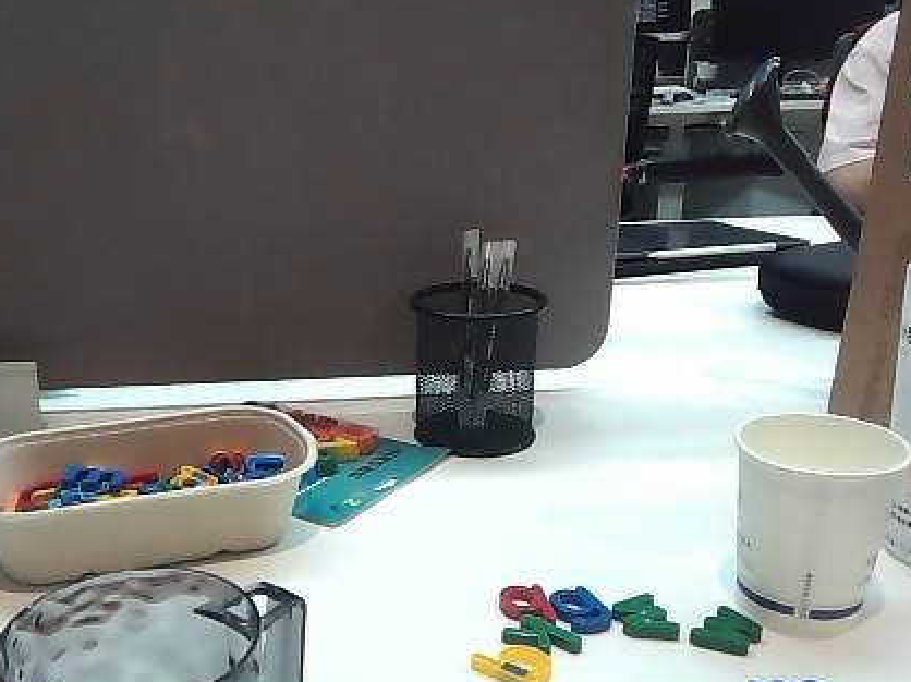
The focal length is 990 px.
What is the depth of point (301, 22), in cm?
65.0
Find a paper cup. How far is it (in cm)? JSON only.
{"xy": [820, 519], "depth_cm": 42.1}
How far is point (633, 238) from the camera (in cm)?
124.8
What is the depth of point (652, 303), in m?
1.014
